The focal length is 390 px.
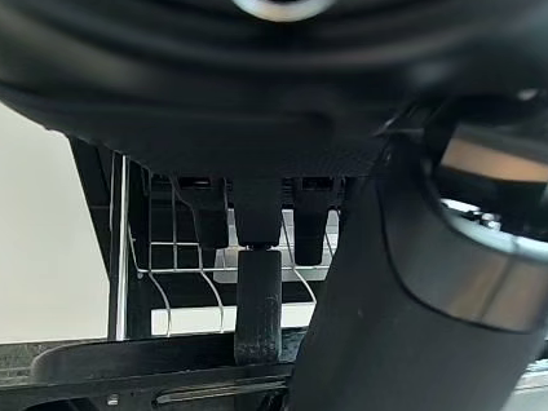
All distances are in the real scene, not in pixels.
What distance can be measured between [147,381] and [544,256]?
11.8 centimetres

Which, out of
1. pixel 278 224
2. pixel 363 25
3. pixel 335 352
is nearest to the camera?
pixel 363 25

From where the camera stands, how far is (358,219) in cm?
6.4

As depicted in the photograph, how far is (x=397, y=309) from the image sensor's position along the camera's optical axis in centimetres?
6.0

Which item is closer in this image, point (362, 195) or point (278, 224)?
point (362, 195)

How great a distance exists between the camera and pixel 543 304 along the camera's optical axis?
0.057 meters

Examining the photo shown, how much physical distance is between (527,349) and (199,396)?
0.348 ft

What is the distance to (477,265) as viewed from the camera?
2.15 inches

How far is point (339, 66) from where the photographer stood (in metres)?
0.054

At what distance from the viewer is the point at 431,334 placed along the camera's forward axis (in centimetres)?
5.8

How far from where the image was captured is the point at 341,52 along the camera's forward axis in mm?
53

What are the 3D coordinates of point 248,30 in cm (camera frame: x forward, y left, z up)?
(5.3, 0.3, 2.2)

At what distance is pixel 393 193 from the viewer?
0.196 ft

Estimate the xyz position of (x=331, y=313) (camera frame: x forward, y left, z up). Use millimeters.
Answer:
(72, -11, -20)

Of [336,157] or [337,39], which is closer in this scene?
[337,39]

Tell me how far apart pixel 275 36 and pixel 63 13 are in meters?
0.026

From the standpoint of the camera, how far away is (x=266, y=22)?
0.172ft

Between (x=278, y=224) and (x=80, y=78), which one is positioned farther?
(x=278, y=224)

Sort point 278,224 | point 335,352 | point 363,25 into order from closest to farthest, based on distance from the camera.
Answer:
point 363,25 → point 335,352 → point 278,224

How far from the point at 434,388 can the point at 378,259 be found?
0.024 meters

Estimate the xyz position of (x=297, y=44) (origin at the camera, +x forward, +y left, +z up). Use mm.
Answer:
(53, -3, 21)

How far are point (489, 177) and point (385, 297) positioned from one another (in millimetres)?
24

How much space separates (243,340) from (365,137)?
0.081 m
